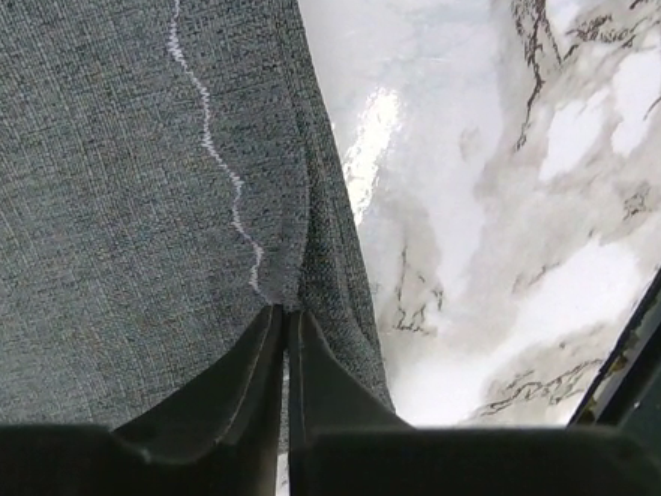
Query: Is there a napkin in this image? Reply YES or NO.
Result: YES
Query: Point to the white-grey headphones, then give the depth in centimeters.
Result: not in frame
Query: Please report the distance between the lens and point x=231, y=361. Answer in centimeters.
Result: 10.5
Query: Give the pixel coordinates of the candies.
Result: not in frame
